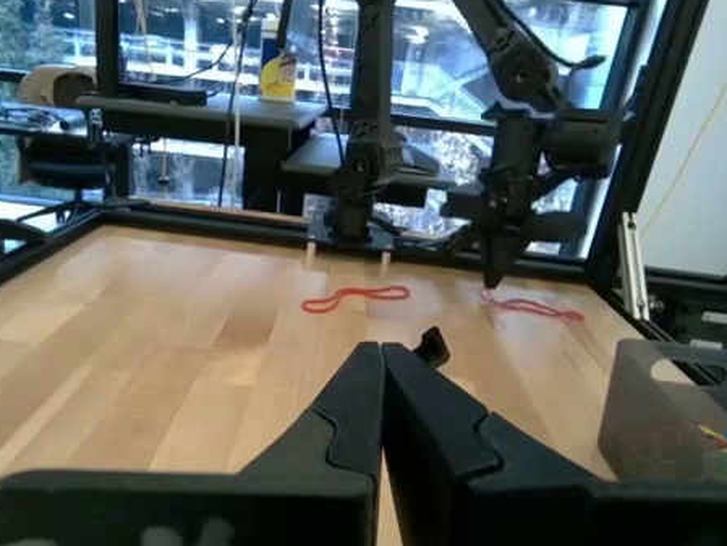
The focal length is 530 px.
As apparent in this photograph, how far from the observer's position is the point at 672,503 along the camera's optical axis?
0.04m

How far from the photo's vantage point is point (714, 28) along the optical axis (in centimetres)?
79.1

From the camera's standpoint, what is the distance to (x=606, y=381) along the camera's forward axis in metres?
0.52

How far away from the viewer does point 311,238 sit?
747 millimetres

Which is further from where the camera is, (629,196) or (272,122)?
(272,122)

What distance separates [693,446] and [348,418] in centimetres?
30.6

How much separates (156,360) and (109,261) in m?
0.24

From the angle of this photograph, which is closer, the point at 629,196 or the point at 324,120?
the point at 629,196

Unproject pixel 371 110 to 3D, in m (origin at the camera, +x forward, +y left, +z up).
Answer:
(0.702, -0.009, 0.215)

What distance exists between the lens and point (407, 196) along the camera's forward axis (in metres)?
1.08

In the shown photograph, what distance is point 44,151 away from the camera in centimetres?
221.7

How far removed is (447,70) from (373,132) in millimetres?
2175

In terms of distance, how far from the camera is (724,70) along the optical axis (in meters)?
0.82

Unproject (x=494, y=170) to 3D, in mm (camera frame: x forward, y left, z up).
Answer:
(619, -149, 117)

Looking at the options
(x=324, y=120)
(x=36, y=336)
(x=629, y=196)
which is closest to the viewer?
(x=36, y=336)

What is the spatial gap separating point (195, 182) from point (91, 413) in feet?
8.12

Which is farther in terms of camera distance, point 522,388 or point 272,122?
point 272,122

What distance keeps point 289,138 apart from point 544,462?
106.0cm

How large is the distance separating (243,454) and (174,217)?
513mm

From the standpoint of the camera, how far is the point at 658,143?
0.73m

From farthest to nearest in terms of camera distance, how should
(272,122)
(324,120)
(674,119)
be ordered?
(324,120) → (272,122) → (674,119)

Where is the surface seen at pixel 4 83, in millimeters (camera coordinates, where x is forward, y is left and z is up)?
(2593, 1899, 1003)

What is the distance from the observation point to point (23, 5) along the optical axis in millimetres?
2892
